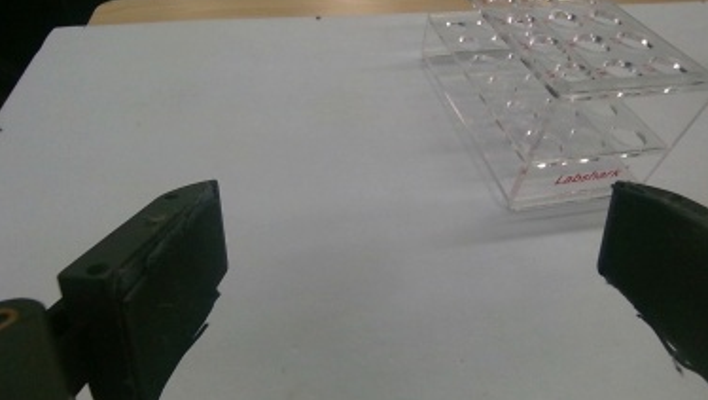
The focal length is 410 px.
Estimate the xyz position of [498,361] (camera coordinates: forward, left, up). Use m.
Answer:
(0.159, -0.057, -0.063)

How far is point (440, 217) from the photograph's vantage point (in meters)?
0.206

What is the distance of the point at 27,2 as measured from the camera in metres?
0.982

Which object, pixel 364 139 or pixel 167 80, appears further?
pixel 167 80

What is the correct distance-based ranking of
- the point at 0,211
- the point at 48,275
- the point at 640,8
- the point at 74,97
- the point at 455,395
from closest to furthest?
the point at 455,395
the point at 48,275
the point at 0,211
the point at 74,97
the point at 640,8

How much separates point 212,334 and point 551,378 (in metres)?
0.131

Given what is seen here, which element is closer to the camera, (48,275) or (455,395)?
(455,395)

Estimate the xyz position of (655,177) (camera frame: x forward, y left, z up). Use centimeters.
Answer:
(23.1, -17.6, 1.3)

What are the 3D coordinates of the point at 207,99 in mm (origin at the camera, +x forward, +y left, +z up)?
(264, 93, 64)

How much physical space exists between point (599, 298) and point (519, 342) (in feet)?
0.151

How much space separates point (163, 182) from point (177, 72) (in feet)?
0.346

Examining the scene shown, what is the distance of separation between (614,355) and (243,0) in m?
0.420

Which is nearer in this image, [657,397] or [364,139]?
[657,397]

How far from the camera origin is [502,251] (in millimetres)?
193

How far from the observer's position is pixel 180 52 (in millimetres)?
301

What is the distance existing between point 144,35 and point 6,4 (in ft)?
3.120

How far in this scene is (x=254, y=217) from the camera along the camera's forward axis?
0.663ft

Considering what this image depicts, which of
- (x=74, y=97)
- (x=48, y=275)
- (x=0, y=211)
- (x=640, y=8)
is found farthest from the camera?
(x=640, y=8)

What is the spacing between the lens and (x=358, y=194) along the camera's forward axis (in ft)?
0.704

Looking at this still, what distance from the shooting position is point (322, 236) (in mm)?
196

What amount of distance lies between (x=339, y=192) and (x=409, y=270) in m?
0.057

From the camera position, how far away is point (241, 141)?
0.239 metres

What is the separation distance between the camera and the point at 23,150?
0.743 ft
